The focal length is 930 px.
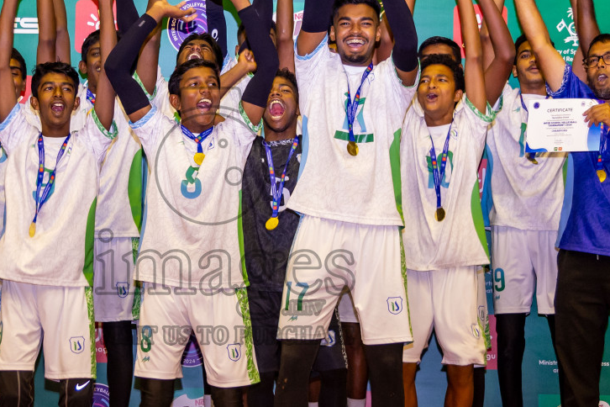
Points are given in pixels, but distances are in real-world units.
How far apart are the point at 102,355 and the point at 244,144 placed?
1.89m

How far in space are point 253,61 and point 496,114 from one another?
1.23m

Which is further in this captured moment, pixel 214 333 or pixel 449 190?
pixel 449 190

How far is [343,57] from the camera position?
162 inches

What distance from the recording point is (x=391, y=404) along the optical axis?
3.88 m

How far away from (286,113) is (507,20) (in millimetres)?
1901

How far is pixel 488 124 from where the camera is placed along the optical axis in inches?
176

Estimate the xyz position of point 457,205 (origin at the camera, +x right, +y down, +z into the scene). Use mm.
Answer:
(708, 11, 4445)

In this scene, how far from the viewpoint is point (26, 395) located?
150 inches

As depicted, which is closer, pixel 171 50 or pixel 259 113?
pixel 259 113

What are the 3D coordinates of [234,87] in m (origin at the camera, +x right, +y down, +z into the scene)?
(-0.37, -0.60, 4.88)

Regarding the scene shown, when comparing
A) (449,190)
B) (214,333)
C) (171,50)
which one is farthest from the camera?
(171,50)

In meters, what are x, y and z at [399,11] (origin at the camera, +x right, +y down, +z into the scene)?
(0.39, -0.80, 3.94)

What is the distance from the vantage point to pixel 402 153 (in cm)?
454

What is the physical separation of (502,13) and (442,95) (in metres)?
0.58

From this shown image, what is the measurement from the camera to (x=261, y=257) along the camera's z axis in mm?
4382

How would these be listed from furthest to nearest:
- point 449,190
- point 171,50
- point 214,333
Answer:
point 171,50 > point 449,190 > point 214,333

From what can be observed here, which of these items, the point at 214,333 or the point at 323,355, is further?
the point at 323,355

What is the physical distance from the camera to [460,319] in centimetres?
433

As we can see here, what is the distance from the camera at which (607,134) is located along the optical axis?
183 inches

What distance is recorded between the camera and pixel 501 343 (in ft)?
15.9

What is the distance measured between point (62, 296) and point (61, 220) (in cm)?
32

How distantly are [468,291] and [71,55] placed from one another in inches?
108
